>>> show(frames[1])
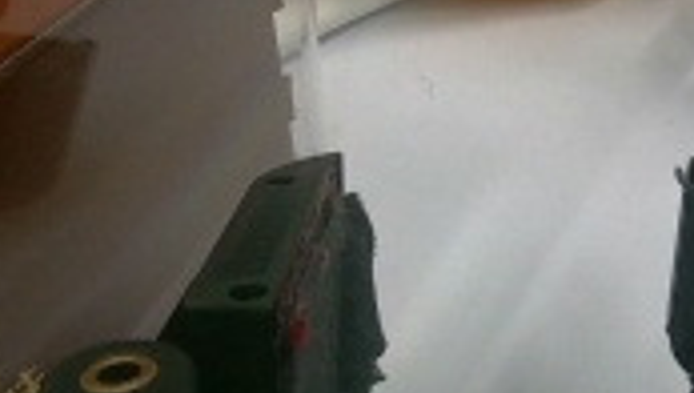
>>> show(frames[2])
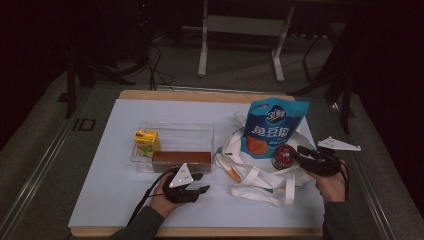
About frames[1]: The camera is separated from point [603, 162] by 16.0 cm.
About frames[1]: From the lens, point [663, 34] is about 18.3 cm away.
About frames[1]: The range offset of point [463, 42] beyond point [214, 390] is 11.3 cm.
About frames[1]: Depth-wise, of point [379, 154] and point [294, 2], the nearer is point [294, 2].
